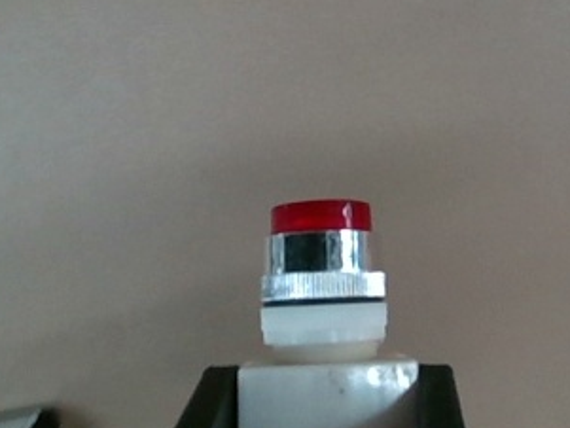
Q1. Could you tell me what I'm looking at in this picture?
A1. A red-topped button or indicator with a shiny metal collar stands on a whitish base between dark pieces, against a plain brownish-beige background.

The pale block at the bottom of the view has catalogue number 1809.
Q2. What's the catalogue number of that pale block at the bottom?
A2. 1809

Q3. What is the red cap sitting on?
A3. A shiny silver collar

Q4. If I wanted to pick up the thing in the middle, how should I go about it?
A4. Grip it gently by the sides, without pressing the top.

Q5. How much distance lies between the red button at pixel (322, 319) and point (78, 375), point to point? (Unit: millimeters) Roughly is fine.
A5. approx. 271 mm

